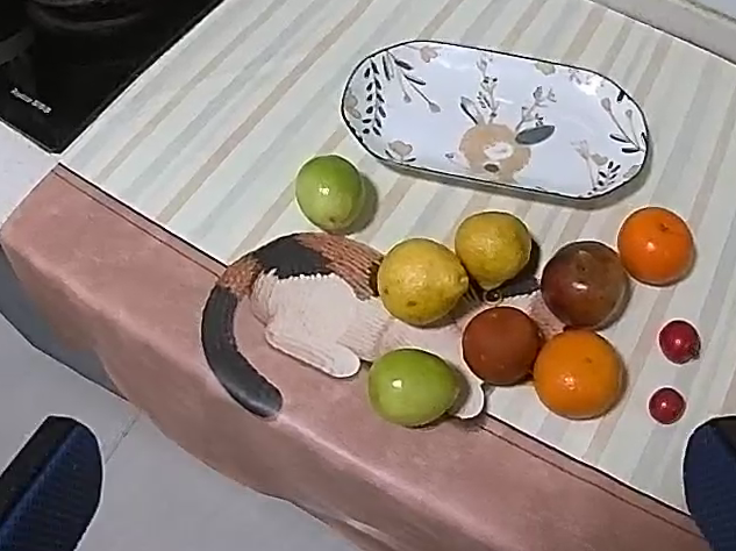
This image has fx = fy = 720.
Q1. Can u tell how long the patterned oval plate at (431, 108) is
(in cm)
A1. about 28 cm

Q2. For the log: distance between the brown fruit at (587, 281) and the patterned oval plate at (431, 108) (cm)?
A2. about 23 cm

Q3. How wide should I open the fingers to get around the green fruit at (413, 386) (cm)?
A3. about 6 cm

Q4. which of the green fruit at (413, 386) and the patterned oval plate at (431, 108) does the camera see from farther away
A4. the patterned oval plate

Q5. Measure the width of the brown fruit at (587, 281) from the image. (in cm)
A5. about 6 cm

